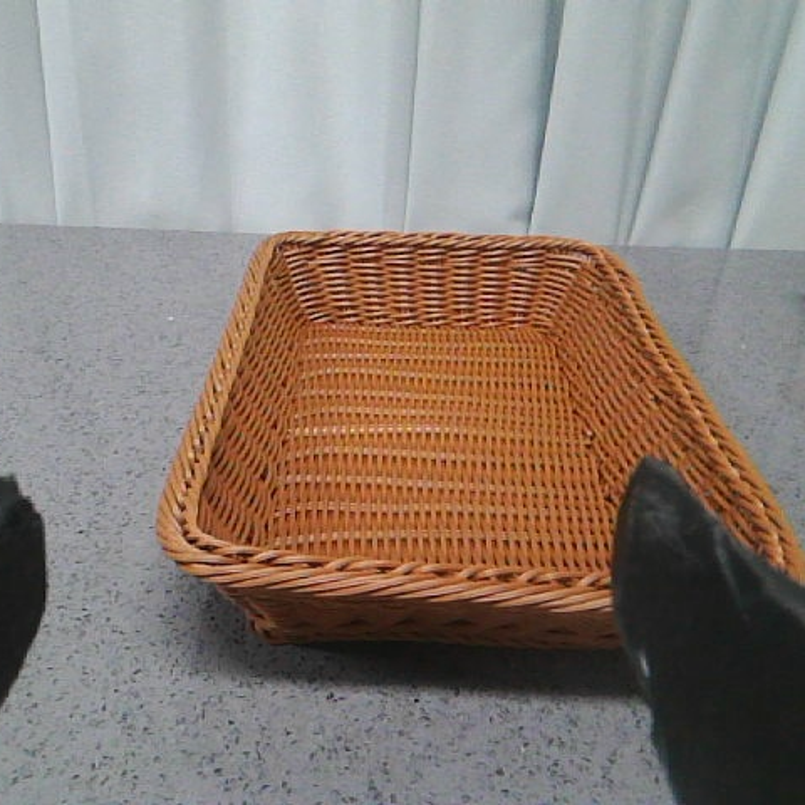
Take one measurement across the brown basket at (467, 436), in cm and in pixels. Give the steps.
True size ≈ 24.5 cm
Opposite edges: (183, 435), (740, 444)
Size in the image = √((740 − 183)² + (444 − 435)²) = 557 px
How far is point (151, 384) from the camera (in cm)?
52.1
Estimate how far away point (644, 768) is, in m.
0.30
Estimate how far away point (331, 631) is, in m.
0.33
